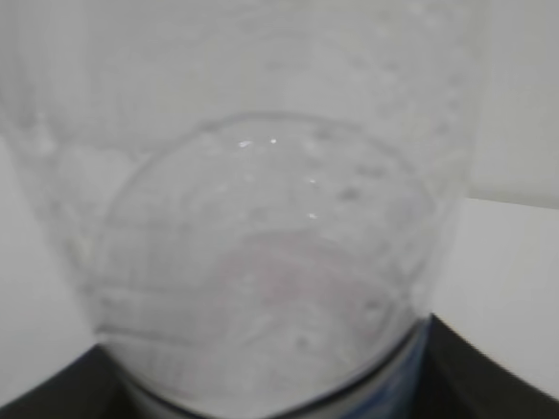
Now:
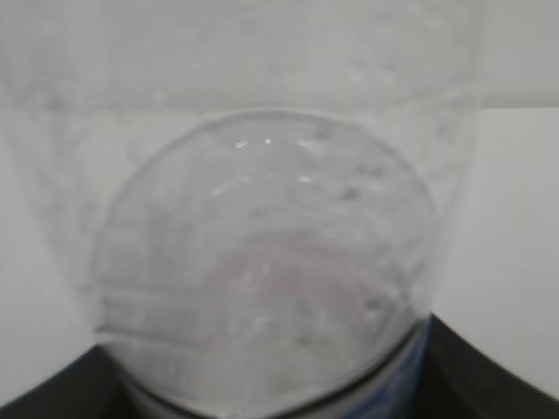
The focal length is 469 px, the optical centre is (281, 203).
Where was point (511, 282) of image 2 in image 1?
[546, 376]
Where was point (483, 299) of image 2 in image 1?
hidden
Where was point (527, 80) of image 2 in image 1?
out of view
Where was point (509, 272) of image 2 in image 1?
[546, 367]
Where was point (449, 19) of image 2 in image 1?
[524, 140]
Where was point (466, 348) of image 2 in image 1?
on the gripper
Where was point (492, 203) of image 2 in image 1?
[541, 305]
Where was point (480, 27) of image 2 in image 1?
[551, 150]
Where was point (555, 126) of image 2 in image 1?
out of view
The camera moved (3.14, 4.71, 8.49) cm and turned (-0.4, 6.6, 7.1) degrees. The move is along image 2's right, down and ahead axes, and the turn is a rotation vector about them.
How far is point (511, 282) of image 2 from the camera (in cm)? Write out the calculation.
In image 1: (546, 376)
Lens distortion: small
Without the rotation = (546, 376) rotated by (0.4, -6.6, -7.1) degrees = (496, 334)
Parallax in y = 334 - 282 = 52 px
Pixels from centre = 334 - 203 = 131 px
Depth = (focal length * move down - pixels from centre * move ahead) / parallax = (469 * 4.71 - 131 * 8.49) / 52 = (2208.99 - 1112.19) / 52 = 1096.8 / 52 = 21.1 cm
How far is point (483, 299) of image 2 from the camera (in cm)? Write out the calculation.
In image 1: hidden, so can't triangulate
Depth by eye ≈ 21.3 cm
